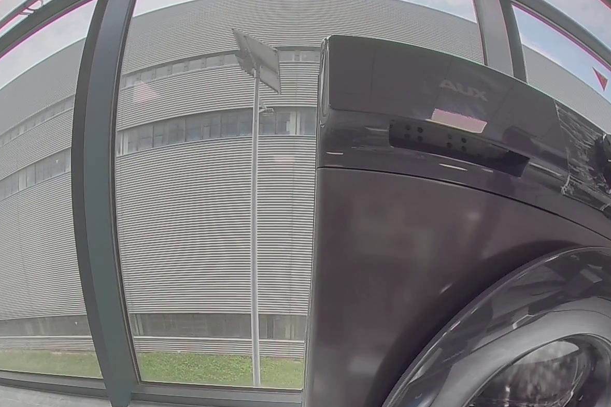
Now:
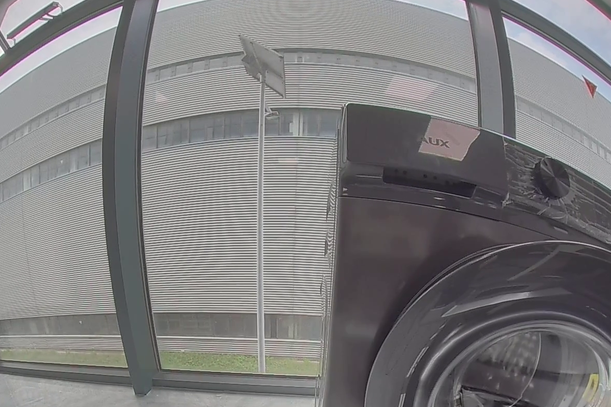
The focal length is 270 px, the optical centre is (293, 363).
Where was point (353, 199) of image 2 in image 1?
[340, 172]
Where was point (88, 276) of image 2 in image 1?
[63, 281]
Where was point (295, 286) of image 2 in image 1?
[289, 288]
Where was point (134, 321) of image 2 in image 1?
[108, 332]
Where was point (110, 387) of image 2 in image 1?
[88, 400]
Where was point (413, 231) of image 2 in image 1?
[436, 223]
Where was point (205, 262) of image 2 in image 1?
[184, 265]
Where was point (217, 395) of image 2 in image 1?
out of view
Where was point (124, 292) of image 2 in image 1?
[96, 299]
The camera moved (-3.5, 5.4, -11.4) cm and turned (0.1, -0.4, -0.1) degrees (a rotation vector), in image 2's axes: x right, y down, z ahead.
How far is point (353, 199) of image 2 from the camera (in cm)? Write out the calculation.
Same point in image 1: (340, 172)
Lens distortion: too large to triangulate
Depth ~ 28.7 cm
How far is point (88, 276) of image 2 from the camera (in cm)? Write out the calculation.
Same point in image 1: (63, 281)
Lens distortion: too large to triangulate
Depth ~ 107.2 cm
